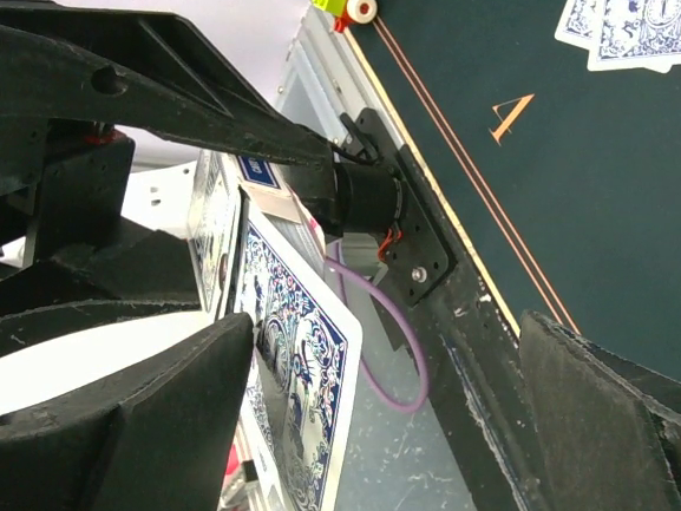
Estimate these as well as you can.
Question: How far ahead of the fingertips is the card at (670, 20), measured along the gripper's pointing direction? A rough figure will do. Use a full sentence.
Answer: The forward offset of the card at (670, 20) from the gripper's fingertips along the tool axis is 8 inches.

Question: How far left/right must the TCP travel to sit in line with the card at (670, 20)? A rough figure will do. Use a full sentence.
Answer: In the left-right direction, the card at (670, 20) is displaced from the claw by 6 inches right.

